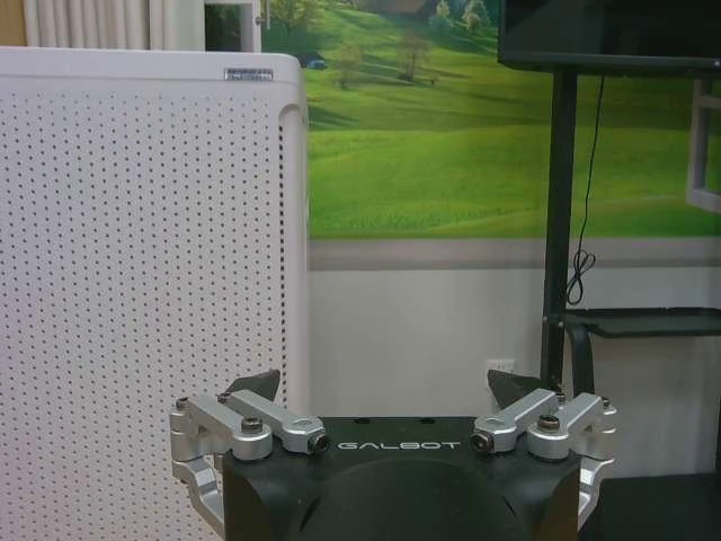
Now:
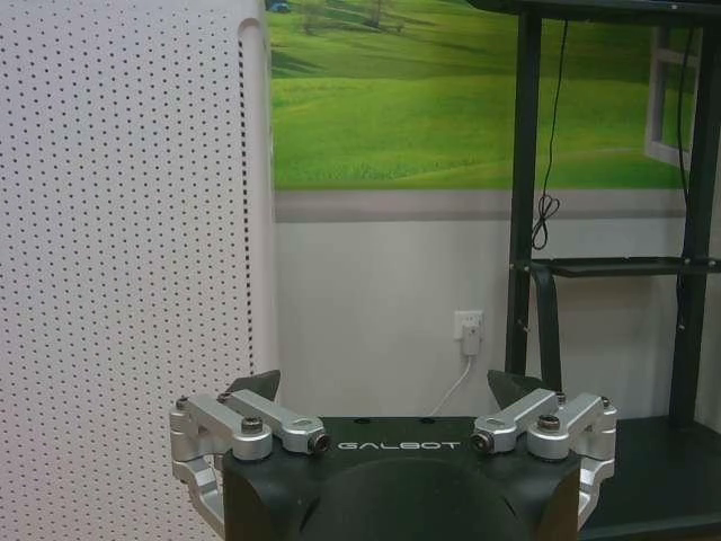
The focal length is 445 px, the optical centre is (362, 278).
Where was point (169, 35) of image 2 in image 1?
[214, 122]
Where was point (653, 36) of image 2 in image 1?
[695, 86]
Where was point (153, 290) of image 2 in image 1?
[194, 361]
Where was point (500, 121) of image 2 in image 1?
[535, 170]
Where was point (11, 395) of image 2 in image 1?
[61, 457]
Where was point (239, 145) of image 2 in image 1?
[277, 224]
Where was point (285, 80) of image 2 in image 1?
[320, 133]
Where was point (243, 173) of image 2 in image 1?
[281, 250]
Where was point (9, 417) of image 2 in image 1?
[58, 478]
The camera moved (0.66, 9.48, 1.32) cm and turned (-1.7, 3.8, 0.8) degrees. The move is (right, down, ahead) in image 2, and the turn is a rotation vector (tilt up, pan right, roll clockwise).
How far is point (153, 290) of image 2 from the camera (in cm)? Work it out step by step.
Match in image 1: (194, 361)
Lens distortion: small
Corrected for the turn = (194, 361) rotated by (1.7, -3.8, -0.8) degrees = (161, 352)
Parallax in y = 352 − 290 = 62 px
Pixels from centre = 352 − 278 = 74 px
Depth = (focal length × move down − pixels from centre × move ahead) ÷ parallax = (445 × 9.48 − 74 × 1.32) ÷ 62 = (4218.6 − 97.68) ÷ 62 = 4120.92 ÷ 62 = 66.5 cm
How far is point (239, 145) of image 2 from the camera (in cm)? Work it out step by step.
Match in image 1: (277, 224)
Lens distortion: small
Corrected for the turn = (277, 224) rotated by (1.7, -3.8, -0.8) degrees = (245, 211)
Parallax in y = 211 − 145 = 66 px
Pixels from centre = 211 − 278 = -67 px
Depth = (focal length × move down − pixels from centre × move ahead) ÷ parallax = (445 × 9.48 − (-67) × 1.32) ÷ 66 = (4218.6 − (-88.44)) ÷ 66 = 4307.04 ÷ 66 = 65.3 cm
